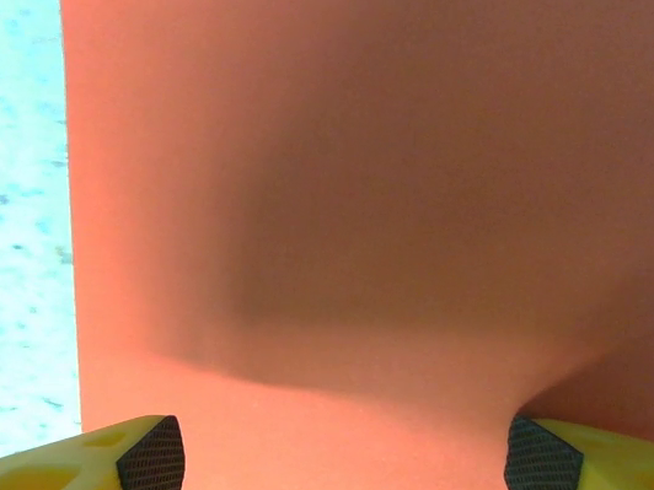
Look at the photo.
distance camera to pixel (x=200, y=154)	9.7 cm.
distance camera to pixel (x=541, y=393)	8.7 cm.
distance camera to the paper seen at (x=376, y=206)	8.8 cm.
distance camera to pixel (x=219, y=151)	9.5 cm.
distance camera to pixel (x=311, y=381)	10.1 cm.
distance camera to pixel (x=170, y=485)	8.6 cm.
